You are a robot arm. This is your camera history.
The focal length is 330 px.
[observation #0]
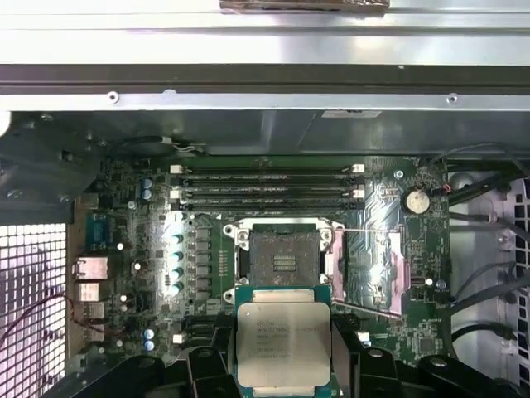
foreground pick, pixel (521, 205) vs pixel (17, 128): pixel (17, 128)
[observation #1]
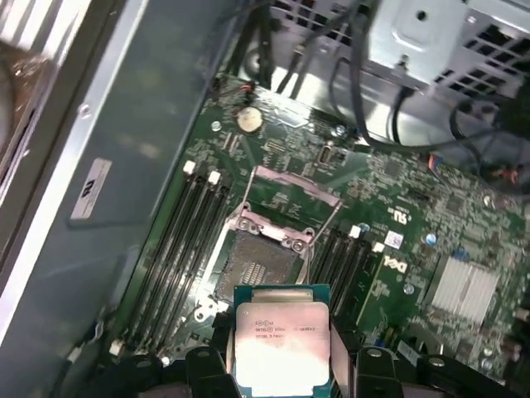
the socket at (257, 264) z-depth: 0.262m
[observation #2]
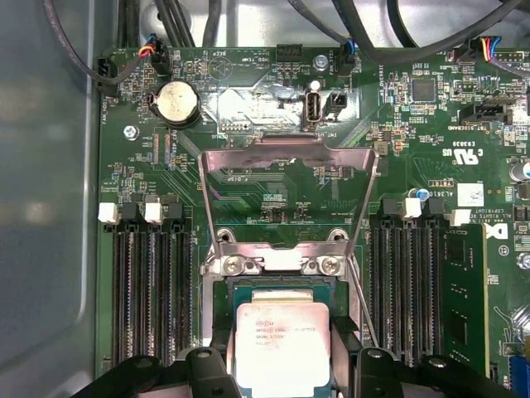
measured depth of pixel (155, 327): 0.159m
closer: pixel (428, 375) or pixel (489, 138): pixel (428, 375)
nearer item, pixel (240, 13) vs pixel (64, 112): pixel (64, 112)
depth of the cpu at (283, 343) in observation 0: 0.144m
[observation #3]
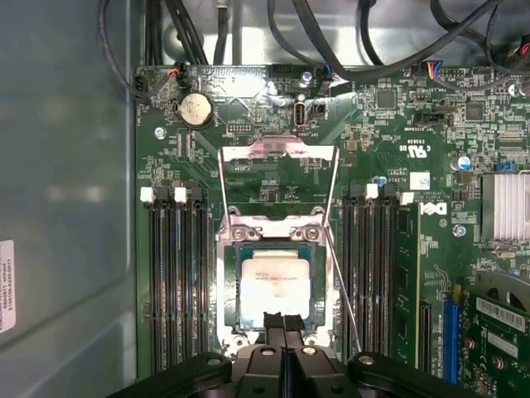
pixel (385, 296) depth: 0.214m
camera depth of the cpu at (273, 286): 0.208m
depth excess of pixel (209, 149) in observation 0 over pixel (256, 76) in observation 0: 0.131m
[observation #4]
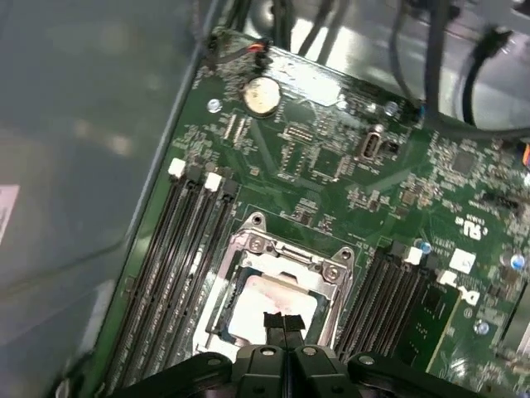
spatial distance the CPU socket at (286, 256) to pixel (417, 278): 0.078m
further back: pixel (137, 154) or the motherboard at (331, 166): the motherboard at (331, 166)
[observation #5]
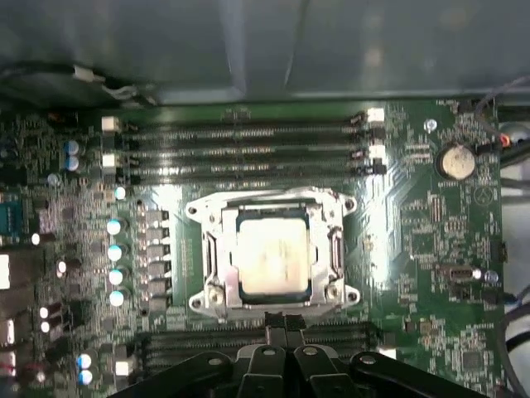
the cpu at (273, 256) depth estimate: 0.192m
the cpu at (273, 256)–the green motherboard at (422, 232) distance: 0.094m
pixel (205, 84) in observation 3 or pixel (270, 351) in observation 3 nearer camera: pixel (270, 351) in observation 3
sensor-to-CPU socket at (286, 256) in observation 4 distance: 0.189m
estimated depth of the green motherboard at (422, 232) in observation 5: 0.202m
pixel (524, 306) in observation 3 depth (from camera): 0.157m
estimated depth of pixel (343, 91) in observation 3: 0.214m
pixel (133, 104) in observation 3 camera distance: 0.211m
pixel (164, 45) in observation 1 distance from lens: 0.158m
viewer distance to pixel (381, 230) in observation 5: 0.202m
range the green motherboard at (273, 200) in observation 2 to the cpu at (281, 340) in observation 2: 0.065m
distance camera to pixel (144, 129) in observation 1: 0.186m
